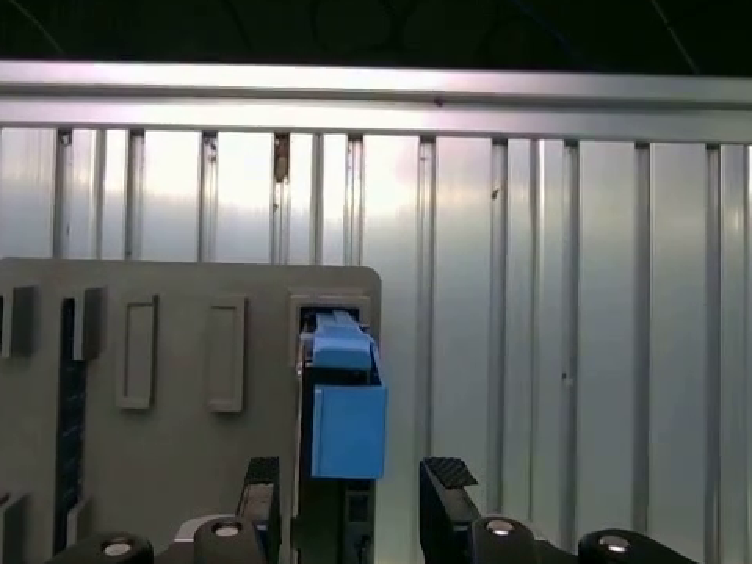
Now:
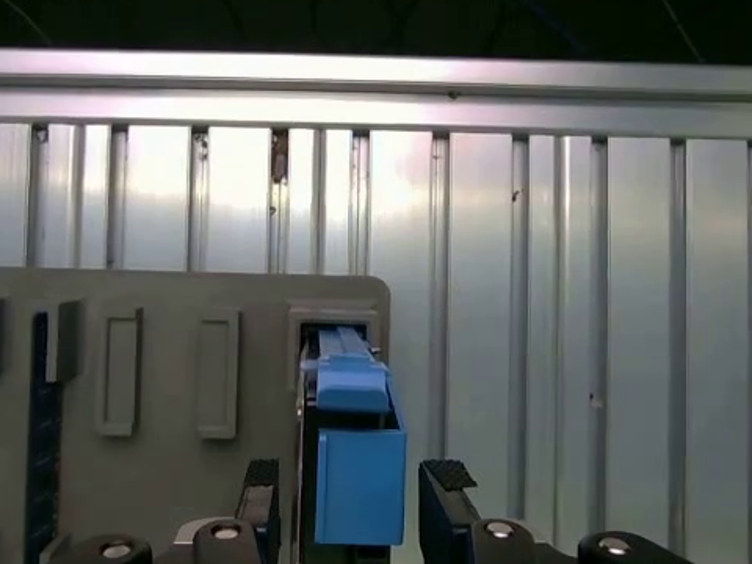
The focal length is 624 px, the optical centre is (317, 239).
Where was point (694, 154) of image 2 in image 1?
[657, 156]
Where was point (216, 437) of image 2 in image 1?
[225, 411]
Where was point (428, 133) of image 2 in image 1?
[416, 138]
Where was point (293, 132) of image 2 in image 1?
[294, 136]
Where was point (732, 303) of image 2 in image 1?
[691, 291]
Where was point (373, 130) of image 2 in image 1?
[366, 135]
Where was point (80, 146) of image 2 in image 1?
[101, 149]
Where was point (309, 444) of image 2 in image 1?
[307, 399]
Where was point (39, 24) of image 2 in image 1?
[47, 26]
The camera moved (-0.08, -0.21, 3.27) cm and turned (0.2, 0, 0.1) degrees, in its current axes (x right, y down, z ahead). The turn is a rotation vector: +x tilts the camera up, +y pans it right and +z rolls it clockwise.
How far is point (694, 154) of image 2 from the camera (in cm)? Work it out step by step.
In image 1: (657, 156)
Lens distortion: small
Corrected for the turn = (657, 156) rotated by (-0.2, 0, -0.1) degrees = (657, 158)
Shift in x = 657 - 694 = -37 px
Pixels from centre = 657 - 317 = 340 px
Depth = (focal length × move right - pixels from centre × move ahead) / shift = (624 × (-0.08) - 340 × 3.27) / (-37) = (-49.92 - 1111.8) / (-37) = -1161.72 / (-37) = 31.4 cm
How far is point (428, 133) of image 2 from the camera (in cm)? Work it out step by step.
In image 1: (416, 138)
Lens distortion: small
Corrected for the turn = (416, 138) rotated by (-0.2, 0, -0.1) degrees = (416, 140)
Shift in x = 416 - 428 = -12 px
Pixels from centre = 416 - 317 = 99 px
Depth = (focal length × move right - pixels from centre × move ahead) / shift = (624 × (-0.08) - 99 × 3.27) / (-12) = (-49.92 - 323.73) / (-12) = -373.65 / (-12) = 31.1 cm
